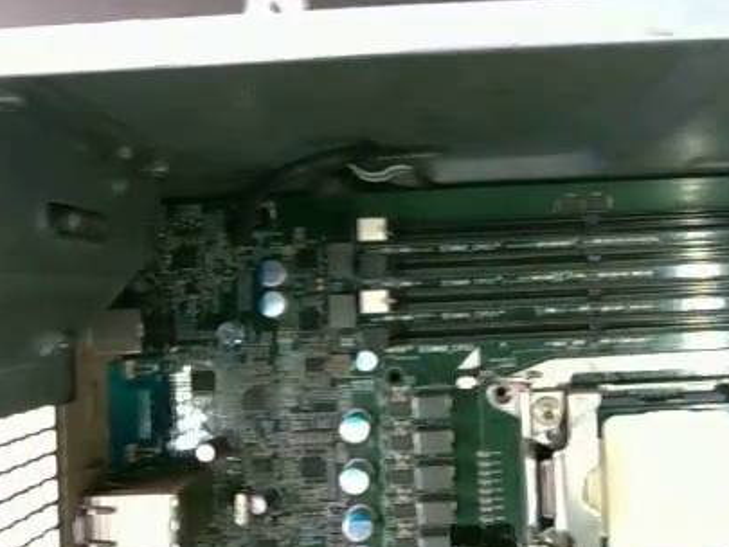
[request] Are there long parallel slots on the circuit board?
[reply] Yes, there are.
[request] how far away is point x=438, y=8 from the camera in this shot
[reply] Maybe 0.069 m.
[request] distance camera the point @ x=663, y=373
[reply] 0.206 m.
[request] How far would I have to move to get from point x=420, y=454 to point x=332, y=537 in a straight line?
[reply] Straight line: 0.037 m.
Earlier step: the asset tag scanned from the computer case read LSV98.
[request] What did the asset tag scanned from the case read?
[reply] LSV98
[request] Which has the larger distance to the camera, point x=324, y=427 or point x=116, y=258?
[reply] point x=324, y=427
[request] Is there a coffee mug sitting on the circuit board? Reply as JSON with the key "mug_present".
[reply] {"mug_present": false}
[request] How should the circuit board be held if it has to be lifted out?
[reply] By its edges, without touching the components.
